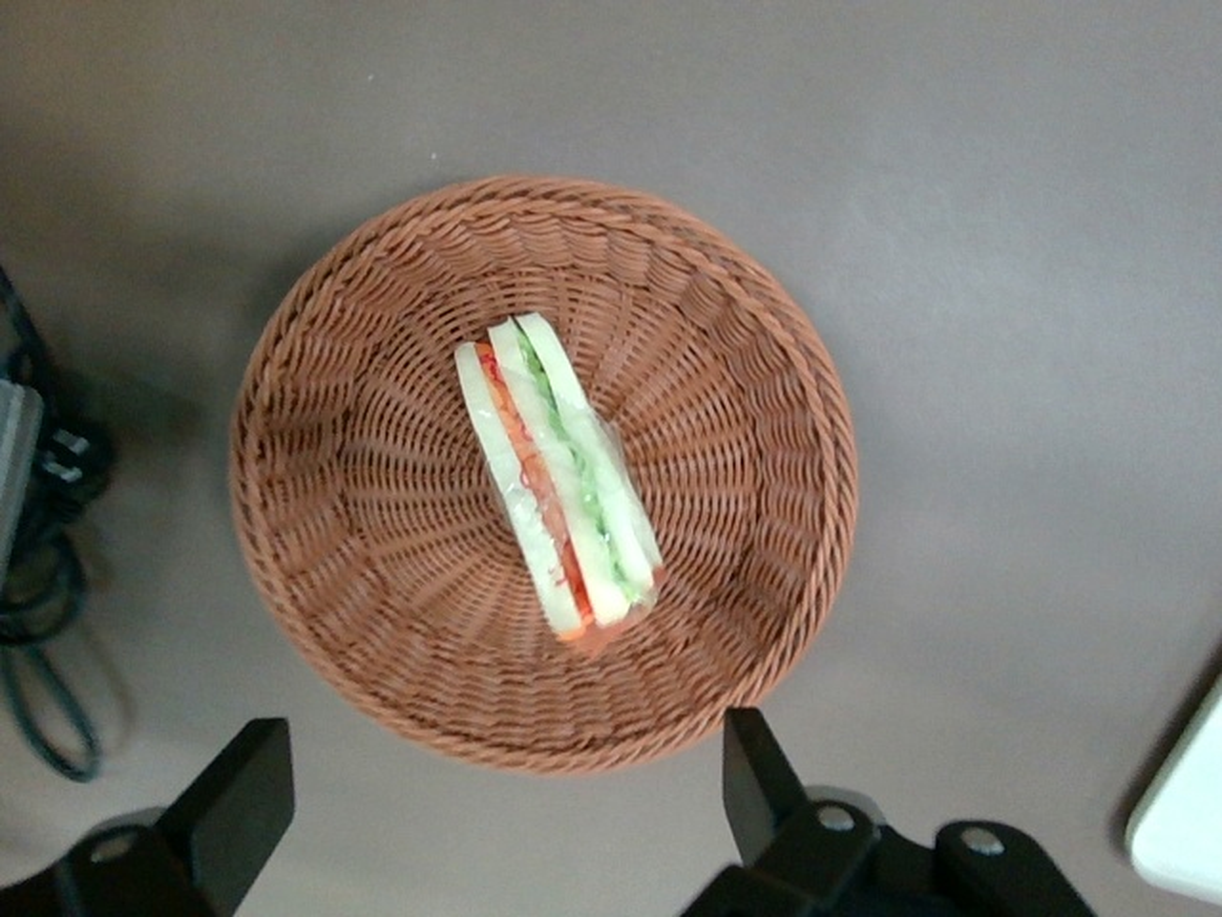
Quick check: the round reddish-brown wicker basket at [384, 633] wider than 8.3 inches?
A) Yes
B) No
A
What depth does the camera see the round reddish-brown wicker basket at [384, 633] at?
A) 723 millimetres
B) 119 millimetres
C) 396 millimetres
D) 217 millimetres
C
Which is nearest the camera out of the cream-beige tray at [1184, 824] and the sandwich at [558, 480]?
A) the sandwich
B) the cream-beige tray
A
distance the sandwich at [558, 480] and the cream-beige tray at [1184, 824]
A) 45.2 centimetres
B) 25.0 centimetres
A
